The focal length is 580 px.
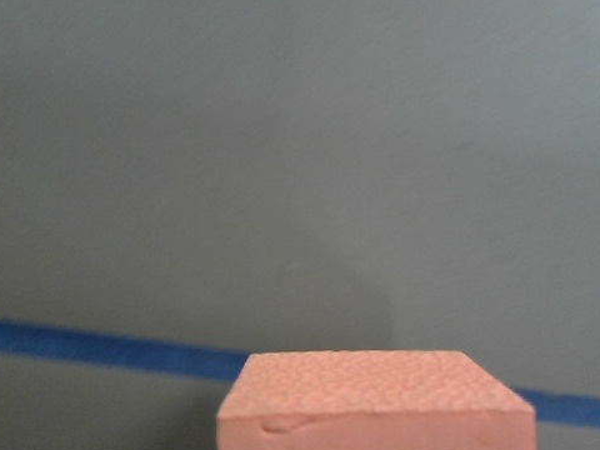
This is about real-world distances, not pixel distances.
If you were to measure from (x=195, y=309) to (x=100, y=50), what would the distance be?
90 mm

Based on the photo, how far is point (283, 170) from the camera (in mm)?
191

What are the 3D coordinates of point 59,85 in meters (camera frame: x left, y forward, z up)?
(0.078, 0.191, 0.045)

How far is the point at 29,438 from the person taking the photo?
0.18m

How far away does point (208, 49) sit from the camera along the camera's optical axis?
19.3cm

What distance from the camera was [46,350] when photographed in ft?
0.61

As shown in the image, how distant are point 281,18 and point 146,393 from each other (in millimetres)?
129

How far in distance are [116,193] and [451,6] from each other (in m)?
0.13

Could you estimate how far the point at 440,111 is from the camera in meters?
0.20

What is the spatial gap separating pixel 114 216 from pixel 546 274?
0.14 m

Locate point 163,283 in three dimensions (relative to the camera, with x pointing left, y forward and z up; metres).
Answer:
(0.043, 0.188, -0.018)

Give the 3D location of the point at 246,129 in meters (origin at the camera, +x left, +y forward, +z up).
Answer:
(0.017, 0.192, 0.032)

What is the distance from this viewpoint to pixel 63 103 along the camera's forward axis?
0.19 meters

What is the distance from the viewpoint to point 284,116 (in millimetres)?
193

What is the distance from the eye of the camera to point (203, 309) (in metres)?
0.19

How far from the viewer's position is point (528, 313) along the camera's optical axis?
191mm

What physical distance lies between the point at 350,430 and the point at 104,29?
15.0 centimetres

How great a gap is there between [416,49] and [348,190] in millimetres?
54
